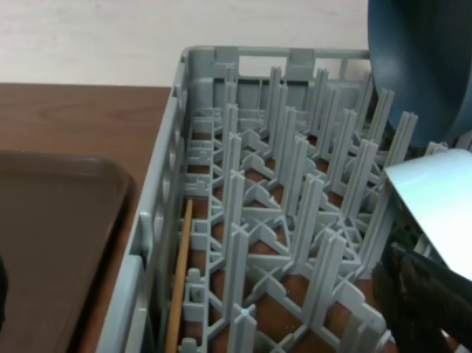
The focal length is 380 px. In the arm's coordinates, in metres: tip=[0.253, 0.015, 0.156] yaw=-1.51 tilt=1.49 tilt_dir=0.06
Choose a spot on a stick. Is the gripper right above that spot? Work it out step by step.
Stick: at (177, 300)
Where the gripper would land: below the image
Gap right in the image ≈ -0.009 m
Gap up in the image ≈ 0.104 m
Image right, in the arm's axes = (cos(yaw), sin(yaw)) = (cos(-1.51), sin(-1.51)) = (0.061, -0.998)
Image up, in the arm's axes = (-sin(yaw), cos(yaw)) = (0.998, 0.061)
Move = gap right * image right + gap up * image up = -0.009 * (0.061, -0.998) + 0.104 * (0.998, 0.061) = (0.103, 0.015) m
Target = tip + move = (0.253, 0.015) + (0.103, 0.015) = (0.356, 0.030) m
Distance to move = sqrt(0.103^2 + 0.015^2) = 0.104 m
Lined up (within 0.02 m)? 0.104 >= 0.02, so no
